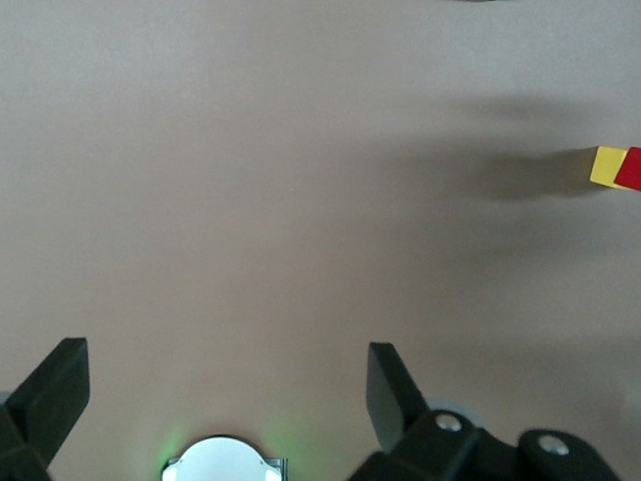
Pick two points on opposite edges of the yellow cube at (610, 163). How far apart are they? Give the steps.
Physical span: about 5.3 cm
Endpoints: (607, 186), (614, 147)
Span in pixels = sqrt((614 - 607)^2 + (186 - 147)^2) = 40 px
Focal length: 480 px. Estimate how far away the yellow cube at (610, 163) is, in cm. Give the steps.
Distance = focal length * physical span / span in pixels = 480 * 5.3 / 40 = 63.6 cm
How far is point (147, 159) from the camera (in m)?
0.66
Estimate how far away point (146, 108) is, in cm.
64.4
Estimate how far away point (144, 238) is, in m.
0.68
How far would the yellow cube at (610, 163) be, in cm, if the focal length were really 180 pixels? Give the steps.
Distance = focal length * physical span / span in pixels = 180 * 5.3 / 40 = 23.9 cm
